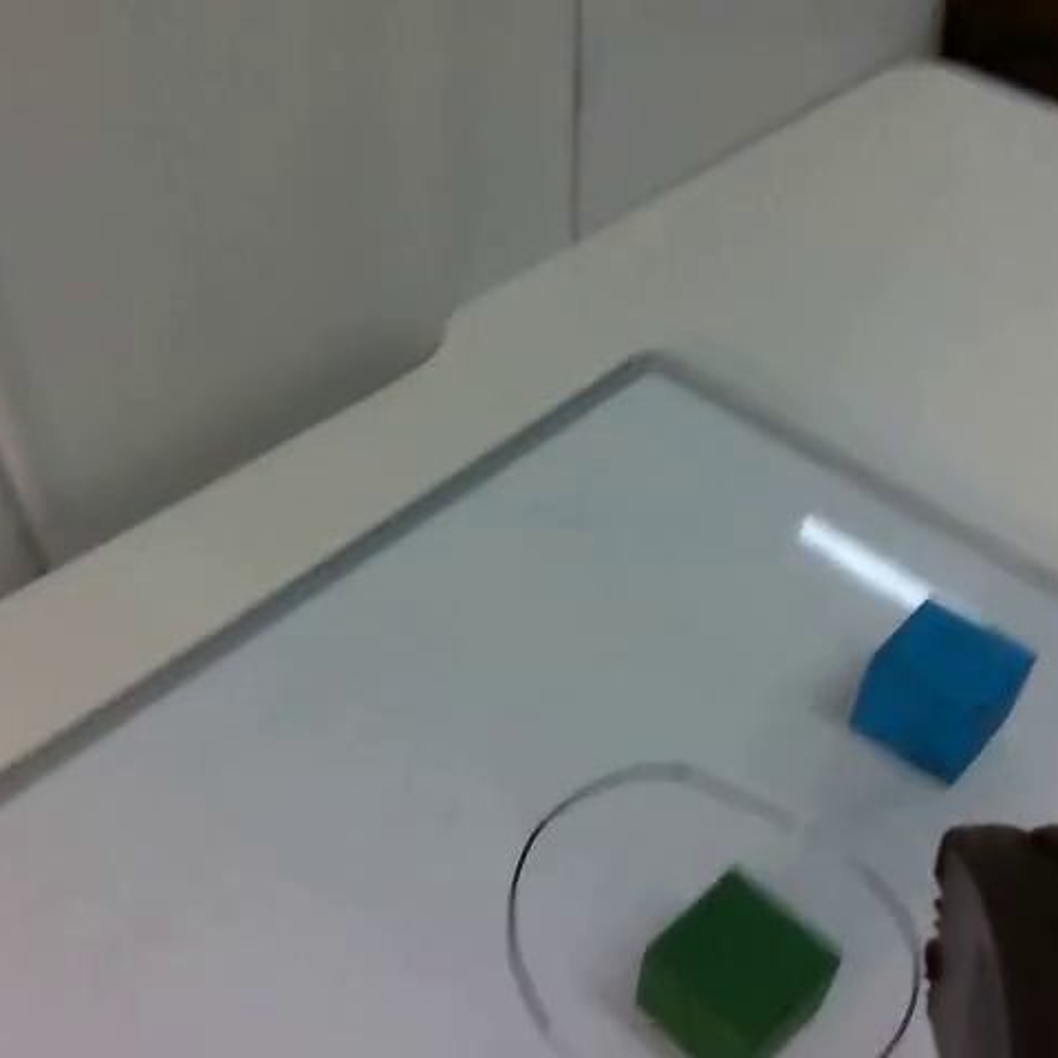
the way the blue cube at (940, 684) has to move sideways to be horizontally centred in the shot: left.
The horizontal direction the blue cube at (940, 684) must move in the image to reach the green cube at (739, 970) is left.
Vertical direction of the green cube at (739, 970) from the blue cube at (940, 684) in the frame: down
